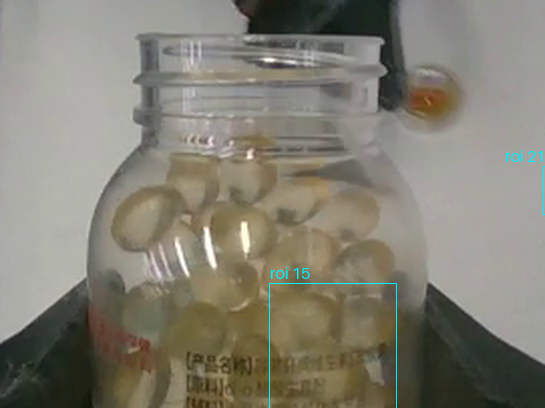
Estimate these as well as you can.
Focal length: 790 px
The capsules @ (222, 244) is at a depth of 10.0 centimetres.
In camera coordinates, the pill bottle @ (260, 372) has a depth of 9.8 centimetres.
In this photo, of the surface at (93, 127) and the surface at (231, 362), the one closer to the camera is the surface at (231, 362).
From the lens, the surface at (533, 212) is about 42.8 centimetres away.
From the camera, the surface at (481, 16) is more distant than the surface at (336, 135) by 37.7 centimetres.
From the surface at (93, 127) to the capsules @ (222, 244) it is 38.8 centimetres.
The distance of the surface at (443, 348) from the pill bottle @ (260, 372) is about 2.7 centimetres.
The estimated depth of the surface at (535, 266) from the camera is 41.5 centimetres.
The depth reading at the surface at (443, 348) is 10.8 centimetres.
